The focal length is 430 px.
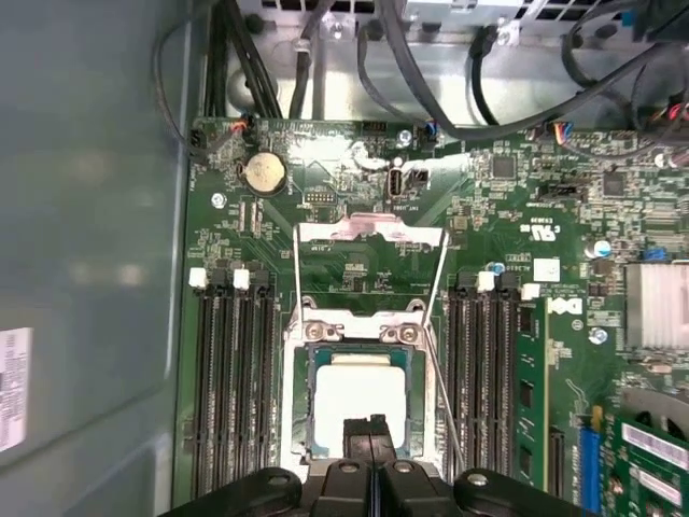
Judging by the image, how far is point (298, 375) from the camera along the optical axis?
21.1 centimetres

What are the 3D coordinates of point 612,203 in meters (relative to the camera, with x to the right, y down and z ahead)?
(0.140, -0.031, 0.220)

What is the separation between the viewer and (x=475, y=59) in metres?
0.232

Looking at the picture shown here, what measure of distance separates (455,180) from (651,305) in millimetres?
113

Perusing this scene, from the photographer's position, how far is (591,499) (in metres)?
0.203

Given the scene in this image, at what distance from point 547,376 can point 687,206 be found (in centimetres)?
12.6

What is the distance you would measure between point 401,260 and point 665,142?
15.1 cm

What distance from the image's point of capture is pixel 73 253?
0.129 metres

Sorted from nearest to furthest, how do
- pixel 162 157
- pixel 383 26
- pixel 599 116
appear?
pixel 383 26 → pixel 162 157 → pixel 599 116

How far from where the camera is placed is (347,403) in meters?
0.204

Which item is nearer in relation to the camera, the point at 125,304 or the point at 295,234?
the point at 125,304

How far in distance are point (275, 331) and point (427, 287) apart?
80 millimetres

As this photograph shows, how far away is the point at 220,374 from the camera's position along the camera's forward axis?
21.0 cm

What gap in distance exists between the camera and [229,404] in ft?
0.691

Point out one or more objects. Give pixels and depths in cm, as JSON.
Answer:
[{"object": "single cover", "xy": [368, 228], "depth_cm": 21.5}, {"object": "socket", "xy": [304, 421], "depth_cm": 21.0}]

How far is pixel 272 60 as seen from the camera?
242 mm

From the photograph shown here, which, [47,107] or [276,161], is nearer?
[47,107]

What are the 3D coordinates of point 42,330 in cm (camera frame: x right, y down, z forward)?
(-8.3, 1.9, 11.7)
